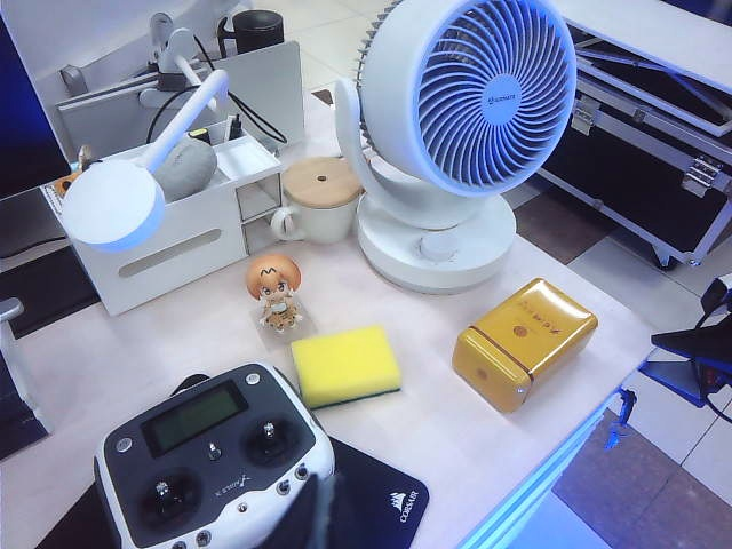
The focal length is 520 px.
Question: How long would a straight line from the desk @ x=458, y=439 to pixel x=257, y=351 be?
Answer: Approx. 23.3 cm.

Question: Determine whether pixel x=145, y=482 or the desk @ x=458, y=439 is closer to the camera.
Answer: Pixel x=145, y=482.

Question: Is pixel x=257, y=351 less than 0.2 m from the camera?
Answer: No.

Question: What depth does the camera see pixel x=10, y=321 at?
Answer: Approx. 58.4 cm.

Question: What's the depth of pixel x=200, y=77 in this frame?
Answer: Approx. 66.1 cm.

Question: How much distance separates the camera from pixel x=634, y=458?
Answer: Approx. 135.4 cm.

